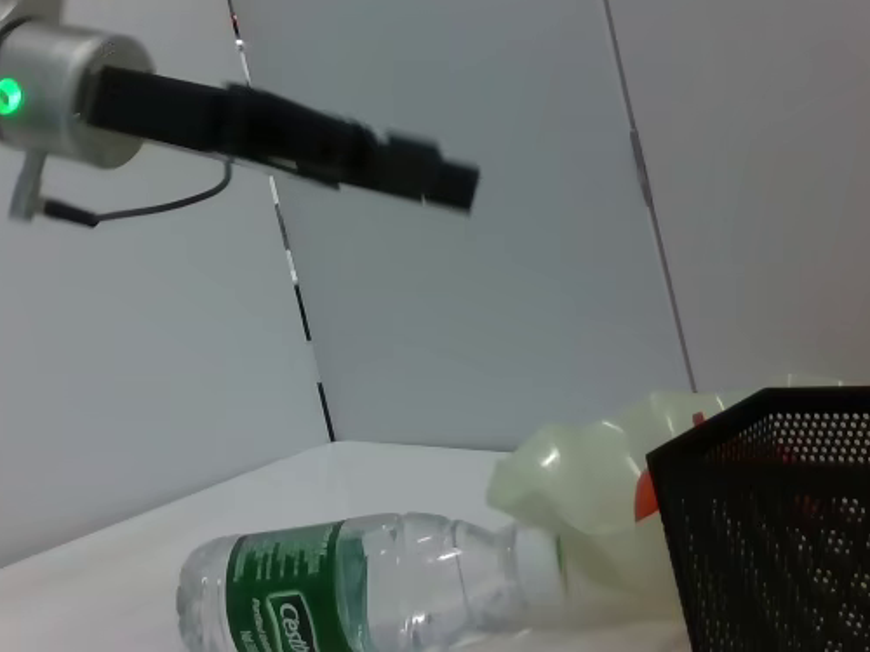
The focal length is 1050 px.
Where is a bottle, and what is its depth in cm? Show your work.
Location: (416, 581)
Endpoints: (177, 595), (578, 573)
Size in pixels = sqrt((578 - 177)^2 + (595 - 573)^2) = 402 px
Physical size: about 19.2 cm
Depth = focal length * physical size / size in pixels = 1050 * 19.2 / 402 = 50.1 cm
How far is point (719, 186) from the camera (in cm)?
61.3
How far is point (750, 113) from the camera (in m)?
0.588
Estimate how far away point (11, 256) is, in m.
0.850
